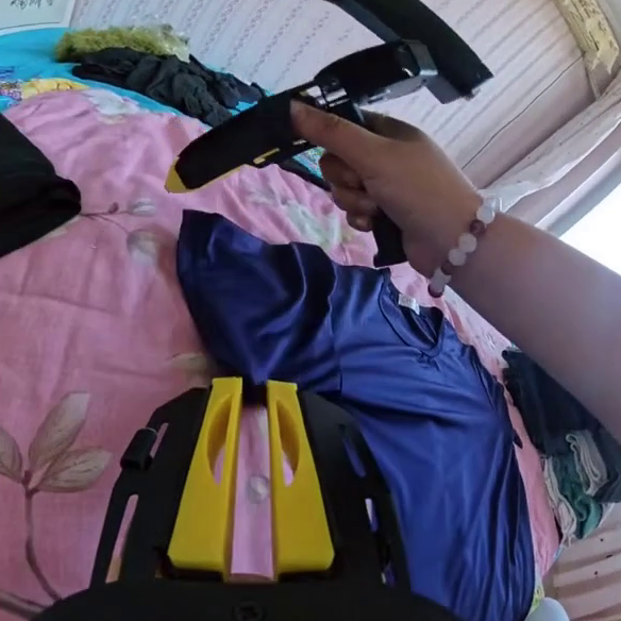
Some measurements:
Prompt: Depth reading at pixel (91, 443) (meters)?
Response: 0.100 meters

Prompt: Which of pixel (458, 560) and pixel (437, 398) is at the greater distance from the camera?
Response: pixel (437, 398)

Prompt: Pixel (404, 387): less than 0.5 meters from camera? True or false?
Response: true

Prompt: Pick the nearer of pixel (178, 199) and pixel (55, 487).
Response: pixel (55, 487)

Prompt: please estimate depth for pixel (95, 507)
I need it in meters.
Response: 0.083 meters

